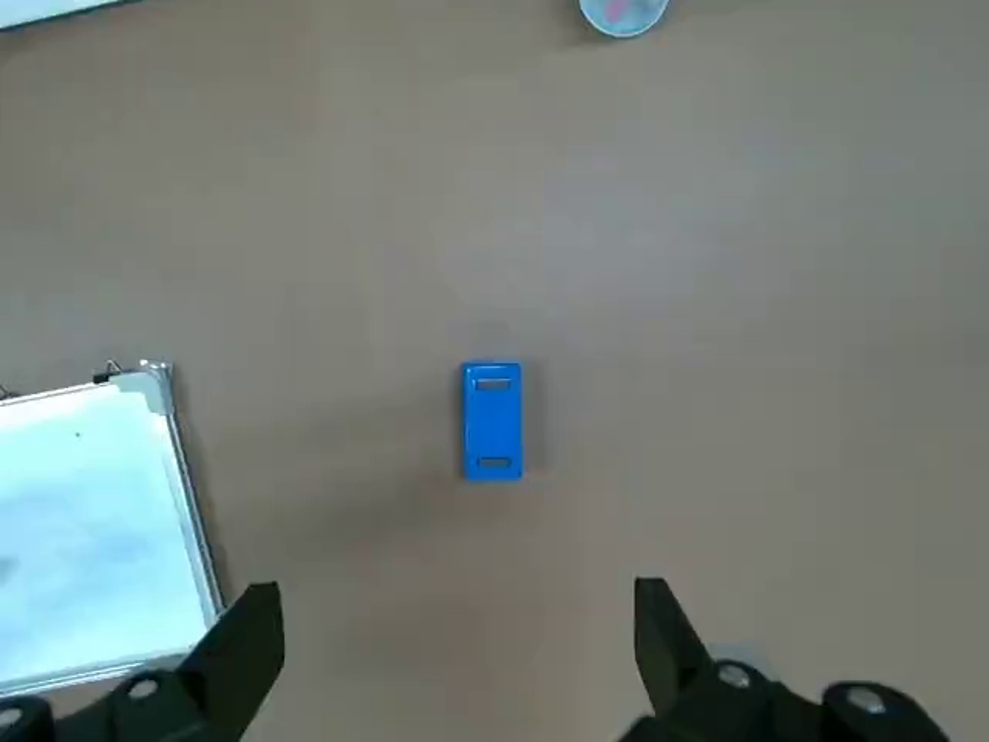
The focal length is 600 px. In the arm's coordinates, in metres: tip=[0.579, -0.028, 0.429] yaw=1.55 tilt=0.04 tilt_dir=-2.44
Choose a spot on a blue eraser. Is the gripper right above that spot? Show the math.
Blue eraser: pixel (492, 382)
Going straight down, the gripper lands at: (500, 397)
Offset right in the picture ~ -0.008 m
Offset up in the picture ~ 0.014 m
Picture right, in the arm's axes = (cos(yaw), sin(yaw)) = (cos(1.55), sin(1.55)) = (0.021, 1.000)
Picture up, in the arm's axes = (-sin(yaw), cos(yaw)) = (-1.000, 0.021)
Move = offset right * picture right + offset up * picture up = -0.008 * (0.021, 1.000) + 0.014 * (-1.000, 0.021) = (-0.014, -0.008) m
Target = tip + move = (0.579, -0.028) + (-0.014, -0.008) = (0.565, -0.036) m
Distance to move = sqrt((-0.014)**2 + (-0.008)**2) = 0.016 m
Lined up (within 0.02 m)? 0.016 < 0.02, so yes
